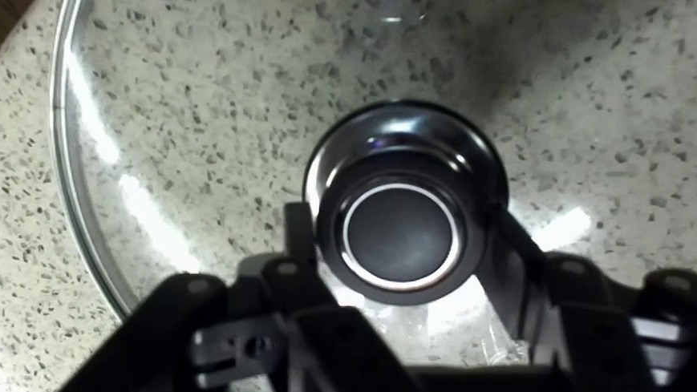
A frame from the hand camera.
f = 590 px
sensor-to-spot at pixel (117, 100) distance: 8.6 inches
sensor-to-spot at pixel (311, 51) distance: 8.0 inches
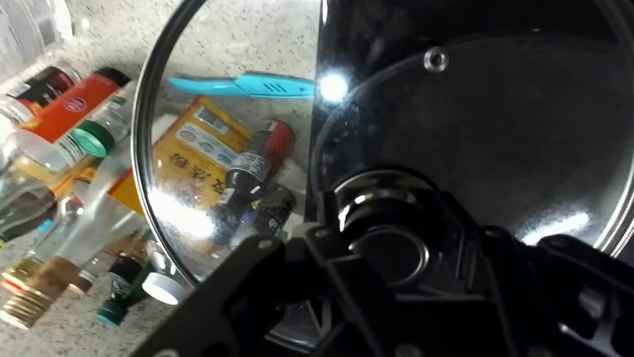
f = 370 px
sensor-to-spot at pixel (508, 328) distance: 3.1 inches
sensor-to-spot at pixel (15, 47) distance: 15.5 inches
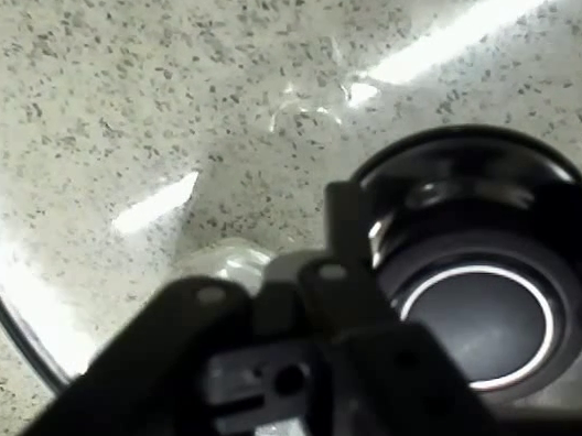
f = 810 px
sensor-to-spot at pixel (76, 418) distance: 3.8 inches
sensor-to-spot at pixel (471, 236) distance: 6.2 inches
